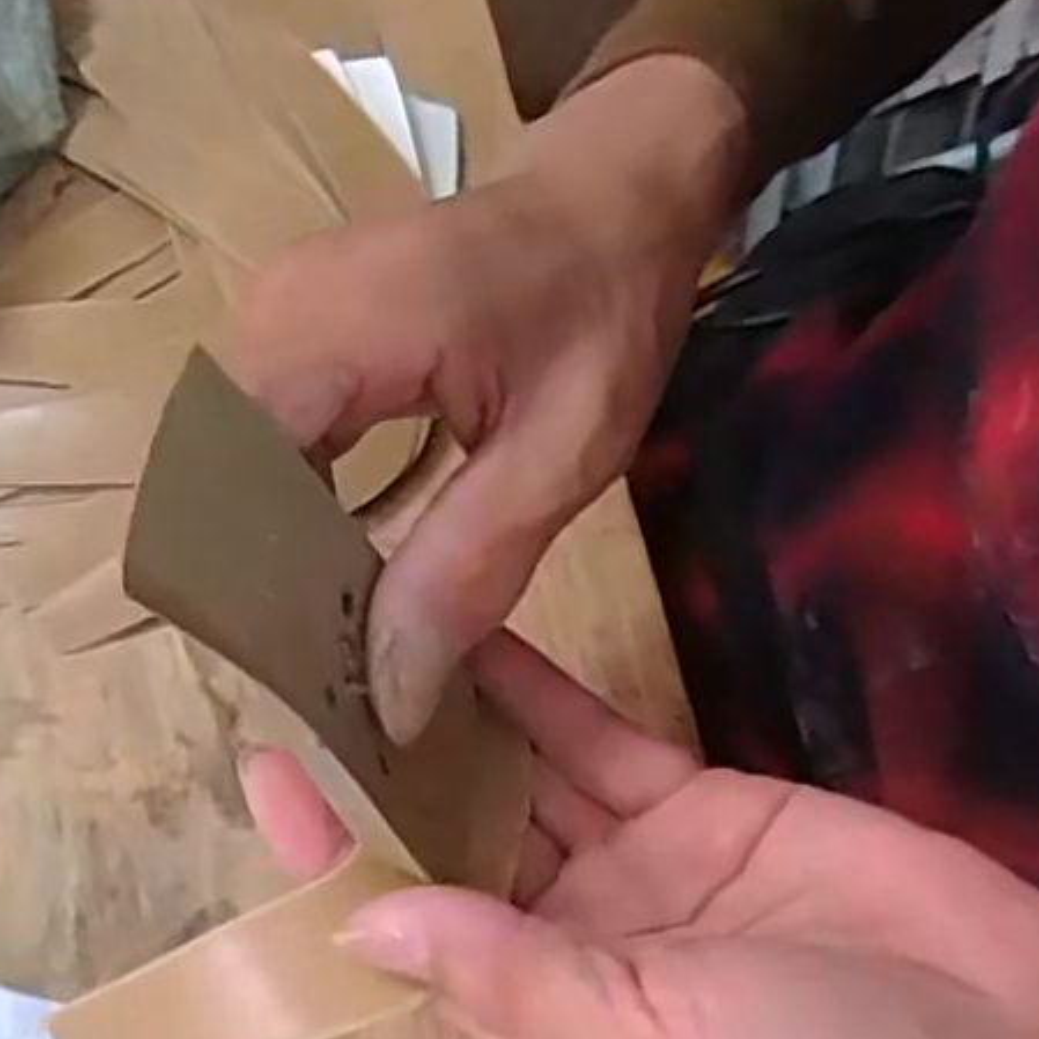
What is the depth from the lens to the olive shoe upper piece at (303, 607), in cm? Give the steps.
Opposite edges: (146, 454), (526, 833)
Real size across the line of sight ≈ 8.9 cm
Apparent size = √((526 − 146)² + (833 − 454)²) = 537 px
Focal length ≈ 1290 px
Distance = focal length × real size / apparent size = 1290 × 8.9 / 537 = 21.4 cm
